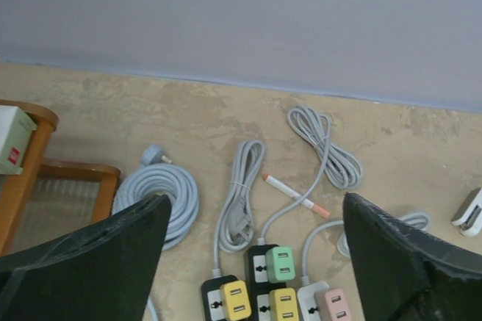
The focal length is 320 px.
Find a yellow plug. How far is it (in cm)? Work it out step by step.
Pixel: (237, 305)
Edge pixels: (223, 303), (248, 298)
Apparent size = √((248 - 223)² + (303 - 298)²) = 25 px
True size ≈ 2.9 cm
Depth = focal length × true size / apparent size = 320 × 2.9 / 25 = 37.1 cm
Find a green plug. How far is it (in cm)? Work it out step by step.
Pixel: (281, 264)
Edge pixels: (278, 246), (282, 282)
Apparent size = √((282 - 278)² + (282 - 246)²) = 36 px
True size ≈ 4.2 cm
Depth = focal length × true size / apparent size = 320 × 4.2 / 36 = 37.3 cm
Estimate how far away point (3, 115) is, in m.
0.273
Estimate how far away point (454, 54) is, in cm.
56.0
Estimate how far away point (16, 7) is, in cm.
42.3
